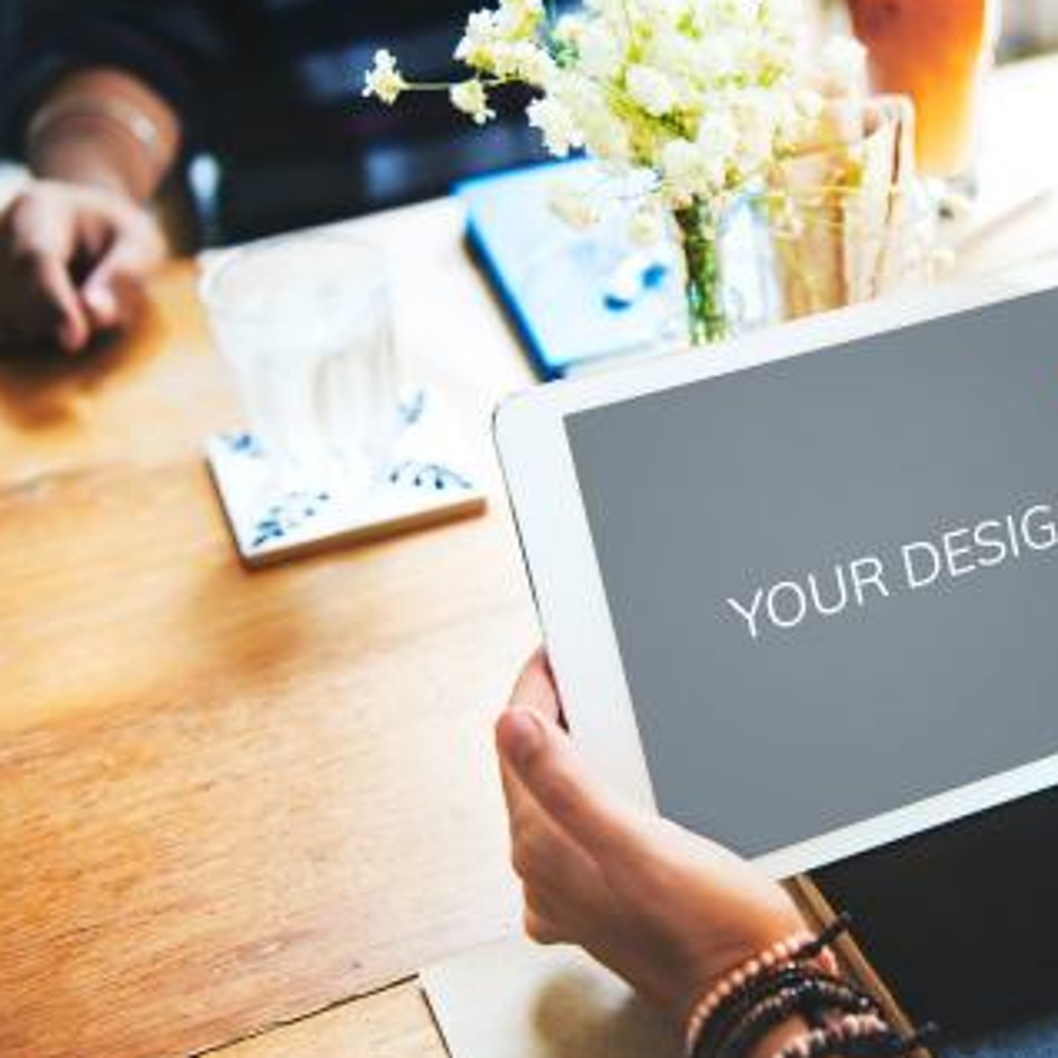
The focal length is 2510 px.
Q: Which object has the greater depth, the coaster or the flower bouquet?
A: The coaster
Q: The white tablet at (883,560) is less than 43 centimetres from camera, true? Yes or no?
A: No
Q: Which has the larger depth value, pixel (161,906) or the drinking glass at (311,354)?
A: The drinking glass at (311,354)
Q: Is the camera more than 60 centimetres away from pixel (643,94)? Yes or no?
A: Yes
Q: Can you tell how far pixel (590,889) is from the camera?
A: 70 centimetres
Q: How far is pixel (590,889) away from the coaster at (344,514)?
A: 26 centimetres
